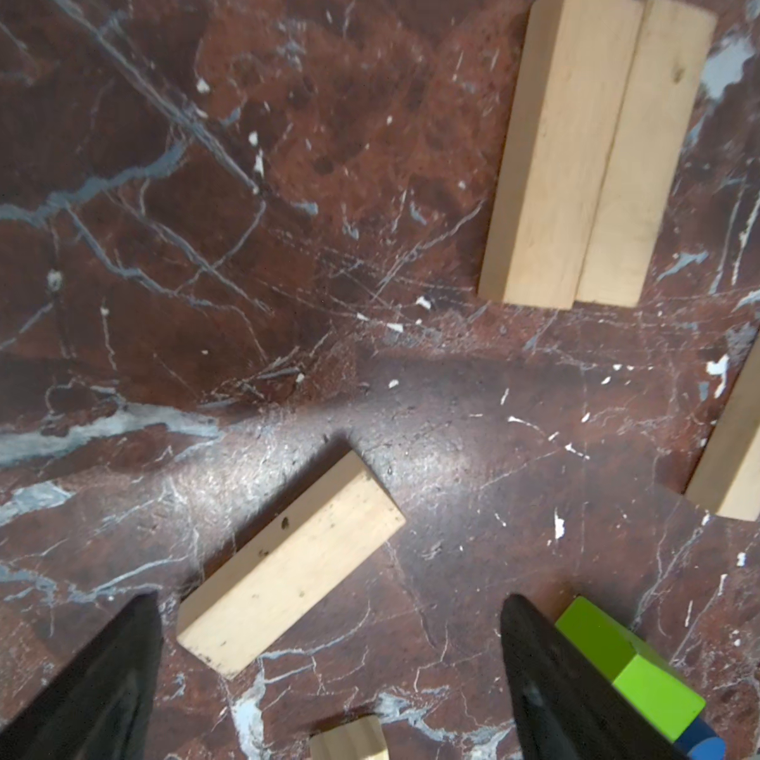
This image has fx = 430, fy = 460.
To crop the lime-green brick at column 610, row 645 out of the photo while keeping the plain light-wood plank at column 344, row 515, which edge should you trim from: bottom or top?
bottom
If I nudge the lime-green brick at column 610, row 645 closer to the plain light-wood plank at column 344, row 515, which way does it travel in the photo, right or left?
left
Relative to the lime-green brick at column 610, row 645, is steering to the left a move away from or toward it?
away from
